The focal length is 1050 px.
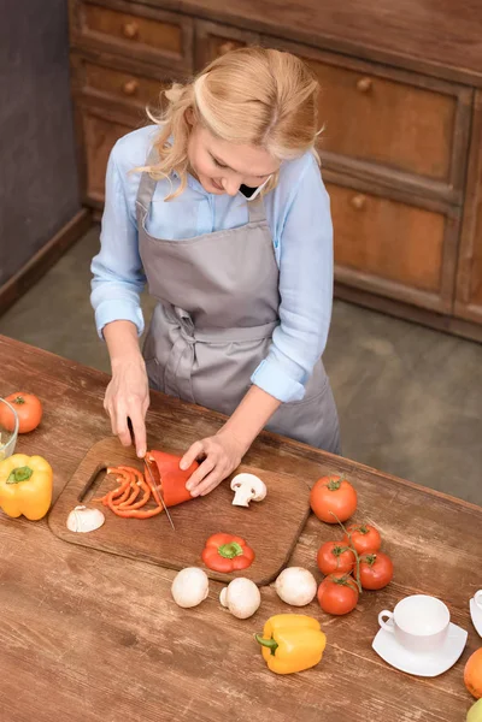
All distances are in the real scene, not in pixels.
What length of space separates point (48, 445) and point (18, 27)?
2.13m

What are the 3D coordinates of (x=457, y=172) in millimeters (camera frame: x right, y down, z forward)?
(718, -626, 3494)

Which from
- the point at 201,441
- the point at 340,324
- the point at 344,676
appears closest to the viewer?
the point at 344,676

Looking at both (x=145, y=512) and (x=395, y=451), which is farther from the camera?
(x=395, y=451)

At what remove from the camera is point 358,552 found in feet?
6.17

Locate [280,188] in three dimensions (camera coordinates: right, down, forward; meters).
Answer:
(0.08, -0.34, 2.05)

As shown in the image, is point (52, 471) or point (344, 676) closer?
point (344, 676)

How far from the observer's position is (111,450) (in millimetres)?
2092

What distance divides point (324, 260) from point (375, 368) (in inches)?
72.6

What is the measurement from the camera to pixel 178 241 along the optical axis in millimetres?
2131

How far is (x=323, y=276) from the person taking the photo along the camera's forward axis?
2.10 metres

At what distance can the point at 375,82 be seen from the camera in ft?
11.3

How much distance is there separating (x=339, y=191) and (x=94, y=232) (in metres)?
1.22

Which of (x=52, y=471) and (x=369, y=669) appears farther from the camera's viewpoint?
(x=52, y=471)

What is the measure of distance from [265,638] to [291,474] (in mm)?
392

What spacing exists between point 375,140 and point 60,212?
142cm

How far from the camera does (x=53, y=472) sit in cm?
207

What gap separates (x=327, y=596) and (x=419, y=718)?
0.82ft

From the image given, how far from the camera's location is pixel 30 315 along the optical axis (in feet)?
13.5

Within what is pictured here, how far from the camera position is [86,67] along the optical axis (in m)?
4.02

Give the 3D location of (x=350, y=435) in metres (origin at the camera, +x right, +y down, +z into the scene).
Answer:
(0.38, 0.26, 3.63)

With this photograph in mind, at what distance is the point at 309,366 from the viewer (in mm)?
2156

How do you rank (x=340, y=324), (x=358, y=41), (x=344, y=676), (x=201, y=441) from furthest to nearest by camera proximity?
(x=340, y=324) → (x=358, y=41) → (x=201, y=441) → (x=344, y=676)
